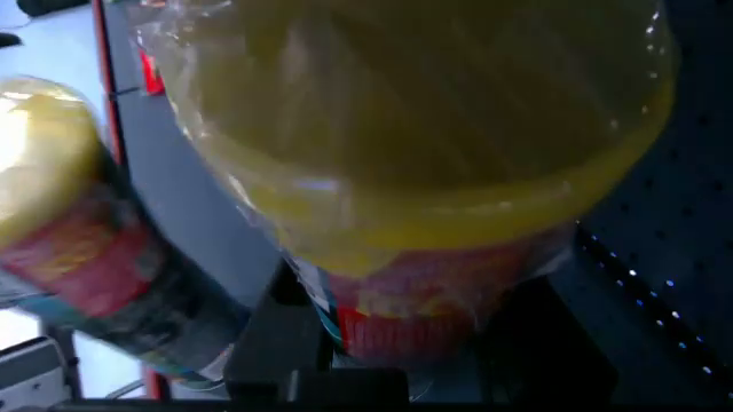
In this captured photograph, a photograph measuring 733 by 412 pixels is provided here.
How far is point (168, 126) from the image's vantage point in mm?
443

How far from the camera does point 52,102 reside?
124 millimetres

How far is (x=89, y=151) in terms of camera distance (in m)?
0.120

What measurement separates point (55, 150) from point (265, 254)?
0.237 metres

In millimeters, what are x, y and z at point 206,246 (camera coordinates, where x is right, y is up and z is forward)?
(-151, -40, 351)

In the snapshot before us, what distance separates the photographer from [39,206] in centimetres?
10.8

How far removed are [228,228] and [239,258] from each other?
3.6cm

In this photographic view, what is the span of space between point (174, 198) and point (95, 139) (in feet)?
0.932

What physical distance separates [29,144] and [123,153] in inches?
14.27

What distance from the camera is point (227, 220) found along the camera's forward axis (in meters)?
0.366

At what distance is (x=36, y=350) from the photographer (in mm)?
408

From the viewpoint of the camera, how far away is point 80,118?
0.124 m

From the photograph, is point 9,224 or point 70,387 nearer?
point 9,224

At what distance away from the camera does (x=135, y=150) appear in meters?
0.426

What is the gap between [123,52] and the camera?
53.4 cm

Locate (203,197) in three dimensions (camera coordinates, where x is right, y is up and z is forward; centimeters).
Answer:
(-16.9, 0.7, 38.4)

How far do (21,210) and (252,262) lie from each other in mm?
240

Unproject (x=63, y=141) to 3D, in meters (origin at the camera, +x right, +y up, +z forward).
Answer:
(-0.096, 0.020, 0.116)

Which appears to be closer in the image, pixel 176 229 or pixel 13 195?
pixel 13 195
